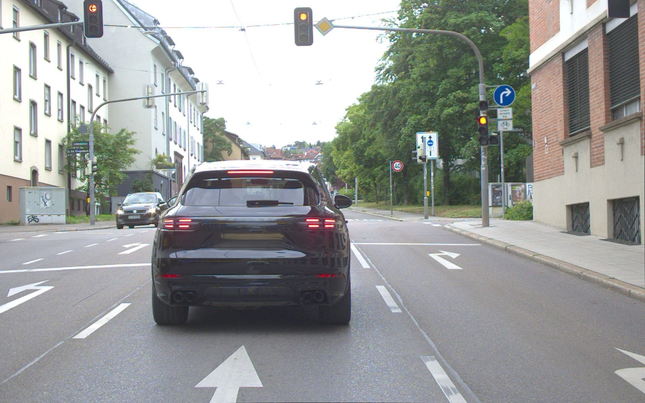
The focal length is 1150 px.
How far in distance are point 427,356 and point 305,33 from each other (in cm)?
2234

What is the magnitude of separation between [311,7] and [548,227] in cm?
864

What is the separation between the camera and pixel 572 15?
91.8 feet

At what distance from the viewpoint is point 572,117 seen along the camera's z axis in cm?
2821

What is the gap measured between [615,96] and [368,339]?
15.0m

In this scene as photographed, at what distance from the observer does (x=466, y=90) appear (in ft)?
189

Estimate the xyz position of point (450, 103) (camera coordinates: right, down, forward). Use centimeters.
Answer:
(611, -436, 5402)

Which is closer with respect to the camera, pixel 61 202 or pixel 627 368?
pixel 627 368

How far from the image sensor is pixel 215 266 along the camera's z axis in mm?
10685

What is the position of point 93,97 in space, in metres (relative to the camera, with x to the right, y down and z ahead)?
(-14.02, -6.13, 71.11)

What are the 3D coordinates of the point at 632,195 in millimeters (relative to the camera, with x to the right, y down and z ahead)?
(6225, -36, 22987)

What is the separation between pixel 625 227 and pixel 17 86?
118 feet

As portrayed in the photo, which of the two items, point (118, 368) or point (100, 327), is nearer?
point (118, 368)

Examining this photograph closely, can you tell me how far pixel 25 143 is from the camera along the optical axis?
5411 centimetres

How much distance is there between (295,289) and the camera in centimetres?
1057

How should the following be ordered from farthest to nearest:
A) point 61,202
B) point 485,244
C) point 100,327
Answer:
point 61,202 > point 485,244 > point 100,327

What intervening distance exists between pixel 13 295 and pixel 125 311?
3.15 m

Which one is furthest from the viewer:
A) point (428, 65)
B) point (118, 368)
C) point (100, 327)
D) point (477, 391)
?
point (428, 65)

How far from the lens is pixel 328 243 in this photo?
10.7 metres

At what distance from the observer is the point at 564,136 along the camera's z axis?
2932cm

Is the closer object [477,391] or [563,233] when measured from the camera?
[477,391]

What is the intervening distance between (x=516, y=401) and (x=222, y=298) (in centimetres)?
350

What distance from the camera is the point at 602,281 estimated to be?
16506mm
